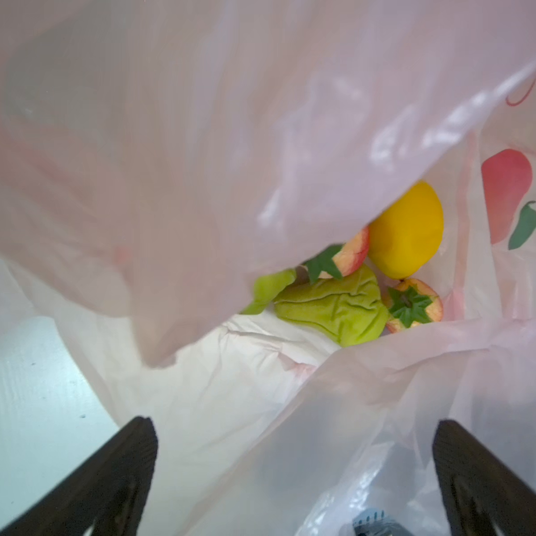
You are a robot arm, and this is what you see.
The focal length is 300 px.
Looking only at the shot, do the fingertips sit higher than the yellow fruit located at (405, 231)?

no

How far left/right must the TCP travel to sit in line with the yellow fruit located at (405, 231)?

8.6cm right

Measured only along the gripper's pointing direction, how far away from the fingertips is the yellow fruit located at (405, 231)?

15.9cm

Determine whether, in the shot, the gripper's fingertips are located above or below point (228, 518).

above

